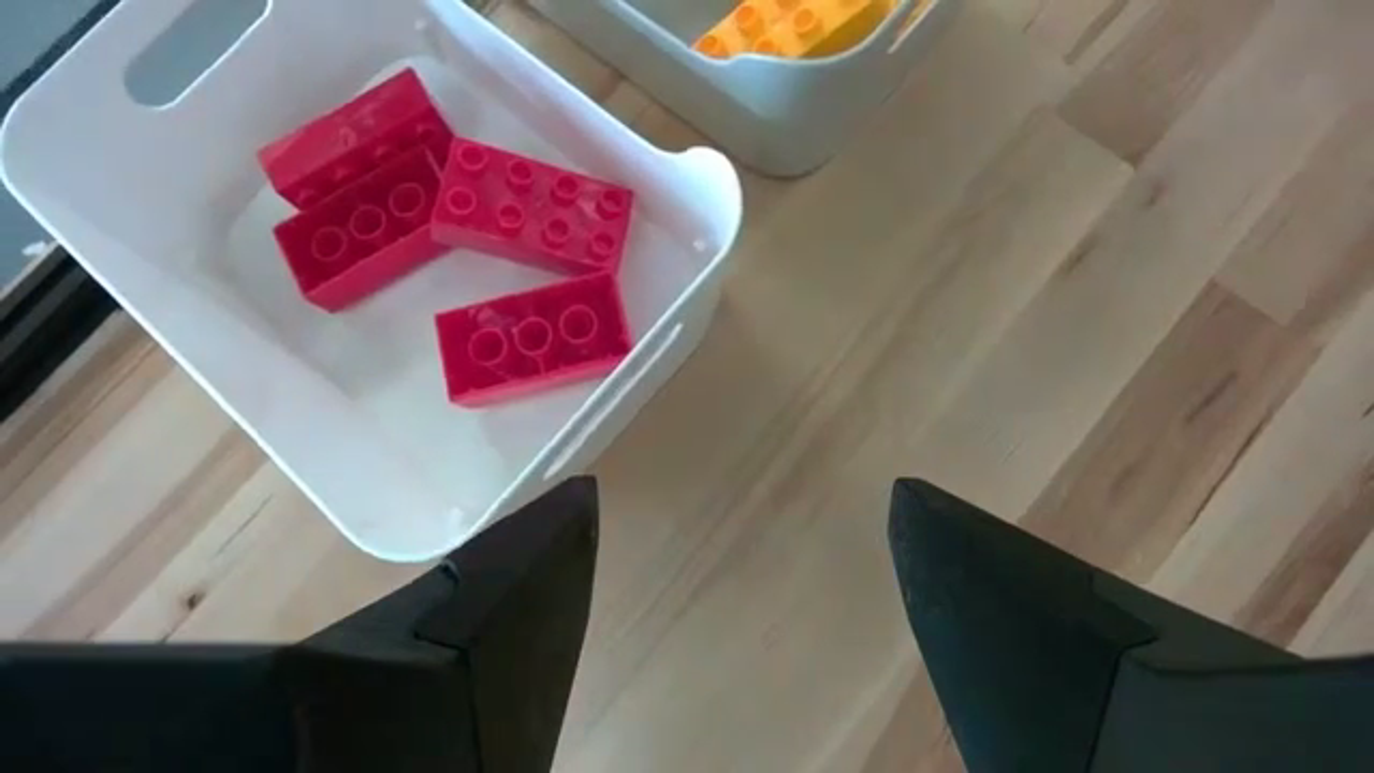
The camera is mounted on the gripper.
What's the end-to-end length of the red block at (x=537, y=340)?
6.6 centimetres

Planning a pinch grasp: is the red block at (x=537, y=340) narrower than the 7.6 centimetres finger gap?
yes

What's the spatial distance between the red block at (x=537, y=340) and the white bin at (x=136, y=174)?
15.8 centimetres

